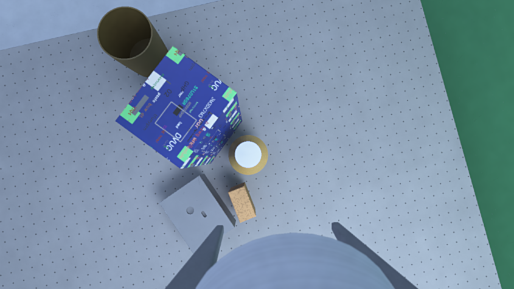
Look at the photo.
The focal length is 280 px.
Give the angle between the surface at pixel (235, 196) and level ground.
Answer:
~0 degrees.
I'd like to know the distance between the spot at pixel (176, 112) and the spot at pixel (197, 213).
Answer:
~19.8 centimeters.
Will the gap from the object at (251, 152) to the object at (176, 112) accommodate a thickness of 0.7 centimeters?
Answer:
Yes.
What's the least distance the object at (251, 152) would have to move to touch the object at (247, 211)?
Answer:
~1.7 centimeters.
